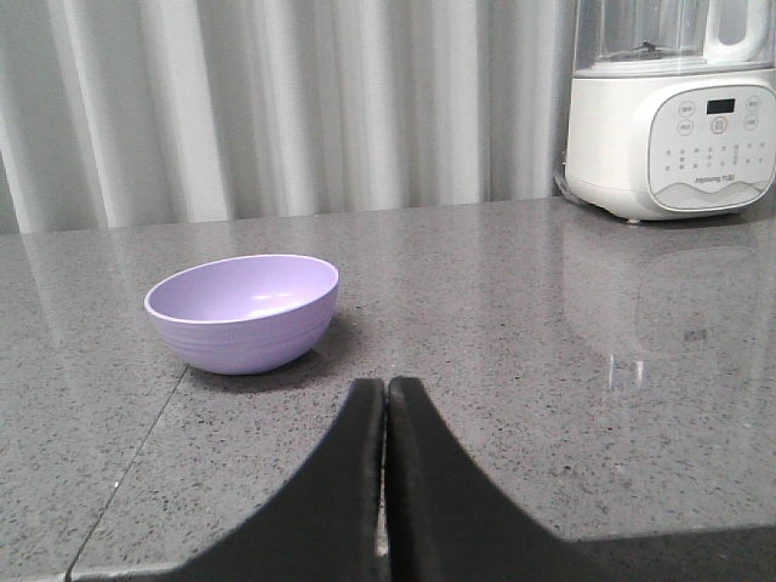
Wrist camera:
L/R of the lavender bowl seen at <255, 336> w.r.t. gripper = left
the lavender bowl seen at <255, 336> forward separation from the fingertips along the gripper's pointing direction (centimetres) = 23.6
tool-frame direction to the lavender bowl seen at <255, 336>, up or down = down
